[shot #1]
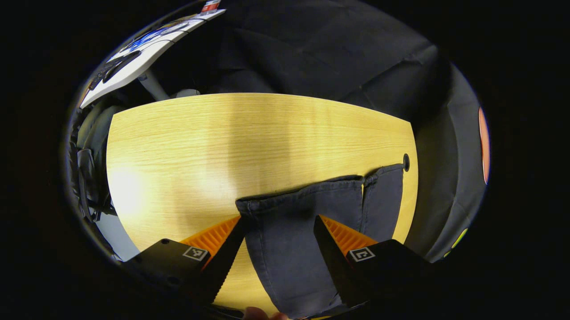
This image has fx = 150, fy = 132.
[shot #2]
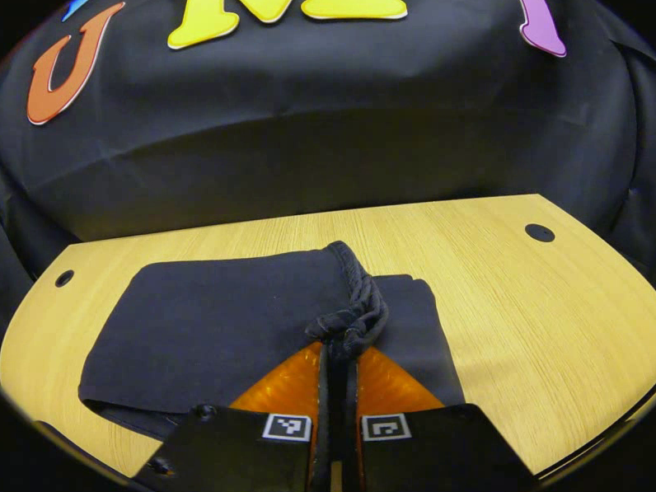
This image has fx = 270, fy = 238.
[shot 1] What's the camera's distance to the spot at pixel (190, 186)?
Around 127mm
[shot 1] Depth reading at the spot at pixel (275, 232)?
Around 150mm
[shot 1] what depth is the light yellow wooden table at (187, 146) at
Around 128mm
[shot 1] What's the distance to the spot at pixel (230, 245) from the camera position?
Around 94mm
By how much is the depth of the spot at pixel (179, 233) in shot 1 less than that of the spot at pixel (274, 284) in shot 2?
151mm
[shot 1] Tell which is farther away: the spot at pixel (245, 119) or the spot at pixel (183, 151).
The spot at pixel (245, 119)
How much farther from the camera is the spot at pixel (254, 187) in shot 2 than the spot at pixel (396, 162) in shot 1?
128mm
